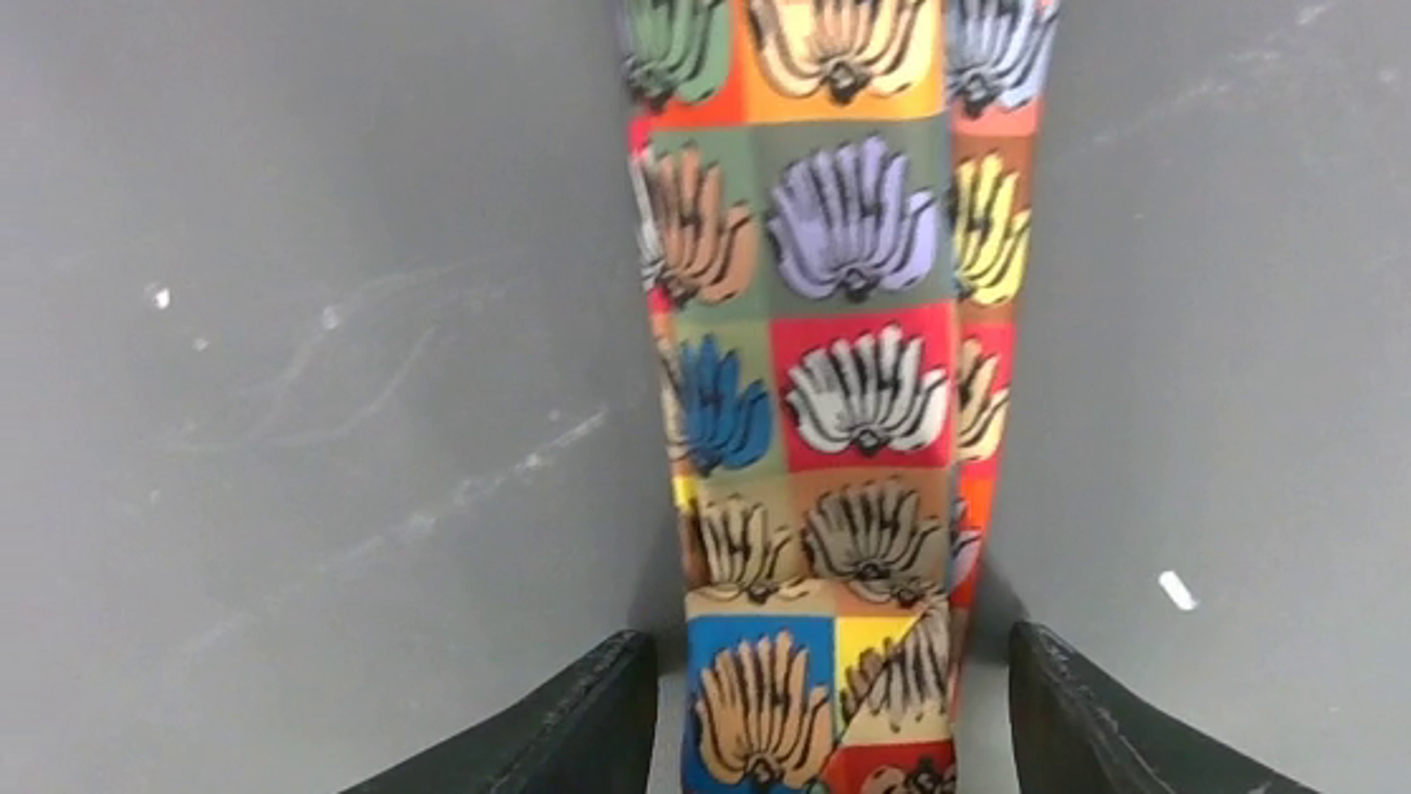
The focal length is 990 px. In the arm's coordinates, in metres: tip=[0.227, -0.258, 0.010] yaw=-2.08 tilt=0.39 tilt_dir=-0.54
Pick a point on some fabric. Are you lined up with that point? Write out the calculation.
Fabric: at (835, 72)
Where the gripper would land: (828, 649)
Error right in the picture: about 0.001 m
Error up in the picture: about 0.080 m
Picture right, in the arm's axes = (cos(yaw), sin(yaw)) = (cos(-2.08), sin(-2.08)) = (-0.487, -0.873)
Picture up, in the arm's axes = (-sin(yaw), cos(yaw)) = (0.873, -0.487)
Move = error right * picture right + error up * picture up = 0.001 * (-0.487, -0.873) + 0.080 * (0.873, -0.487) = (0.069, -0.040) m
Goal = tip + move = (0.227, -0.258) + (0.069, -0.040) = (0.296, -0.298) m
Length of the move = sqrt(0.069^2 + (-0.040)^2) = 0.080 m
Lined up (within 0.02 m)? 0.080 >= 0.02, so no
